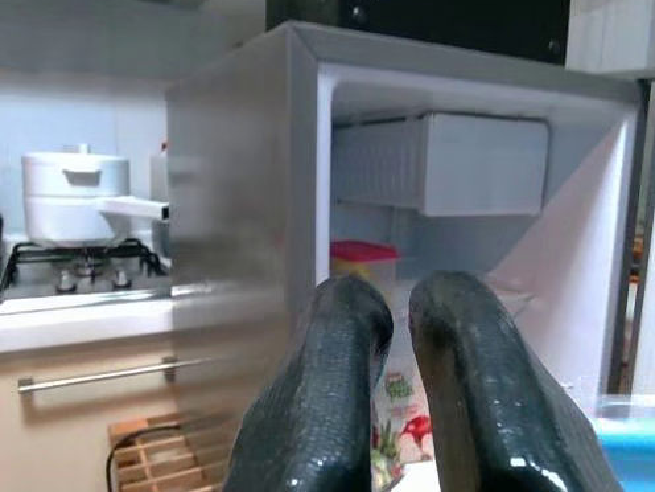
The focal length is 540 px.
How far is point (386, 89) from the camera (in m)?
0.43
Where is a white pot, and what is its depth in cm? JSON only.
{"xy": [77, 201], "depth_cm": 91.4}
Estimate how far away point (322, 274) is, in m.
0.39
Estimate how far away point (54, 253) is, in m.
0.95
